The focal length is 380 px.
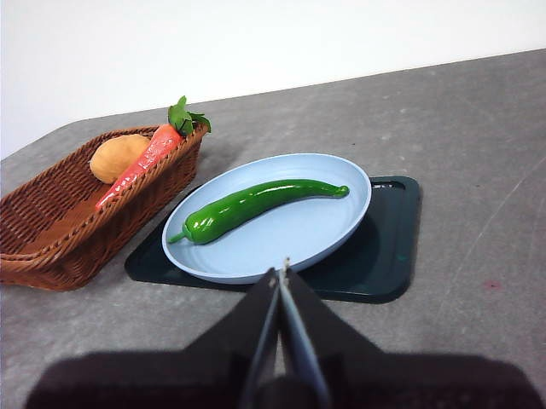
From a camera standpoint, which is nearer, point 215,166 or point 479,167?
point 479,167

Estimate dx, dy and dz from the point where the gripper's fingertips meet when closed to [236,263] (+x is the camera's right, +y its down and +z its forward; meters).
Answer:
(-0.038, 0.023, 0.210)

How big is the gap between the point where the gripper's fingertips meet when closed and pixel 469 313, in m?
0.179

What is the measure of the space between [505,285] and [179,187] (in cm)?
37.2

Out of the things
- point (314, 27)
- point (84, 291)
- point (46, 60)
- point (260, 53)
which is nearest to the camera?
point (84, 291)

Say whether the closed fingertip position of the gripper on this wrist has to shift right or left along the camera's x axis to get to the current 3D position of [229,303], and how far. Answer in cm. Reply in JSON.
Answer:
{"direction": "left", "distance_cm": 4.1}

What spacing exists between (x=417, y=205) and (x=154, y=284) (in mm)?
250

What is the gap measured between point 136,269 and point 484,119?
42.3 cm

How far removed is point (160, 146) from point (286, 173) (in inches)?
6.56

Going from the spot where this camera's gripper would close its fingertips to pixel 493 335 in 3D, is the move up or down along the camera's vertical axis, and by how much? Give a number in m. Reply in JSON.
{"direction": "down", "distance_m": 0.050}

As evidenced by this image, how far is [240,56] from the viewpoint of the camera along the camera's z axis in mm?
759

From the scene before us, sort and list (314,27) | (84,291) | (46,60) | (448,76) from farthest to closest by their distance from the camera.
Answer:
1. (46,60)
2. (314,27)
3. (448,76)
4. (84,291)

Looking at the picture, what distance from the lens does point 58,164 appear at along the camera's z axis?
505 millimetres

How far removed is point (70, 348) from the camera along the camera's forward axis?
12.14 inches

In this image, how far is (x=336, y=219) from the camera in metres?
0.348

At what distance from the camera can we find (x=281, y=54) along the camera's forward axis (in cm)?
73.5

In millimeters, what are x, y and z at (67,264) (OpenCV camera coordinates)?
(-185, 54, 338)

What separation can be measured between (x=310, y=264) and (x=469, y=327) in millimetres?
111

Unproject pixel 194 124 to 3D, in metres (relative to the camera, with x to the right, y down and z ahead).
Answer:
(-0.110, -0.102, 0.500)

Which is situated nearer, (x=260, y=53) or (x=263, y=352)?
(x=263, y=352)

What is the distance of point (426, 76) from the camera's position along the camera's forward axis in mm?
633

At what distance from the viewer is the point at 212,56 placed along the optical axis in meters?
0.775

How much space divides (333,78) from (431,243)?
501mm

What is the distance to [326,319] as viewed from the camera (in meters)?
0.092

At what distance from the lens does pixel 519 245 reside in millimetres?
285

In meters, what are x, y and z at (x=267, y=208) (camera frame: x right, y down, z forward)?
(-0.013, 0.005, 0.389)

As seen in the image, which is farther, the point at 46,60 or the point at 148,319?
the point at 46,60
